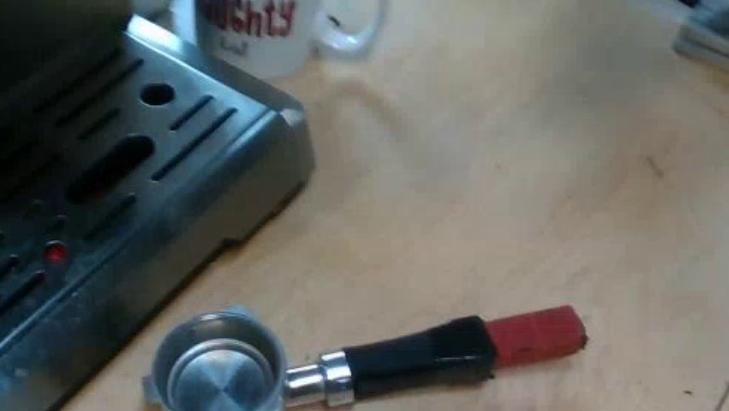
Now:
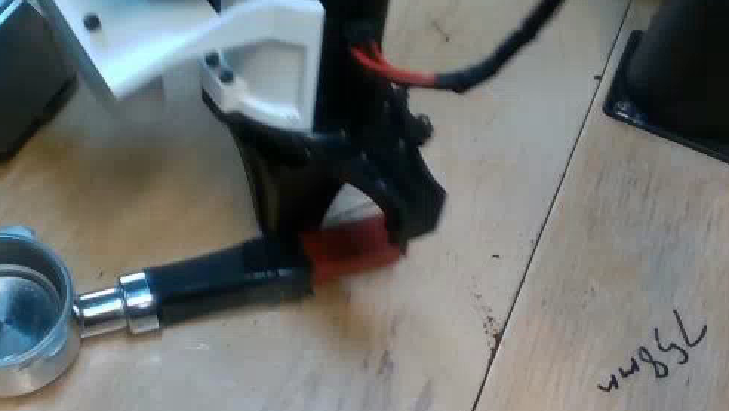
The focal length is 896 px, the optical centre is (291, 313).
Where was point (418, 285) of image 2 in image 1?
[604, 410]
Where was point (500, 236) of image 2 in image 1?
[694, 374]
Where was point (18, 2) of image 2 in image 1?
[272, 113]
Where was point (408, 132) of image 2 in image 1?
moved
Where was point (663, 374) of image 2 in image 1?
out of view
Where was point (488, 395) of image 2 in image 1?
out of view
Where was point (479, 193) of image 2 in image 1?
[677, 328]
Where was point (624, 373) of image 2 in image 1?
out of view
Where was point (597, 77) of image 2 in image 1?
out of view
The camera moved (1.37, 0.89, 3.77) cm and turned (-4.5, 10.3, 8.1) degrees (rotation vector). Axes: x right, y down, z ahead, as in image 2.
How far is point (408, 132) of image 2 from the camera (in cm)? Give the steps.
Match in image 1: it moved, so can't triangulate
Depth ≈ 32.3 cm
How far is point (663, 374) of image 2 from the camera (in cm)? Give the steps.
Match in image 1: out of view, so can't triangulate
Depth ≈ 41.3 cm
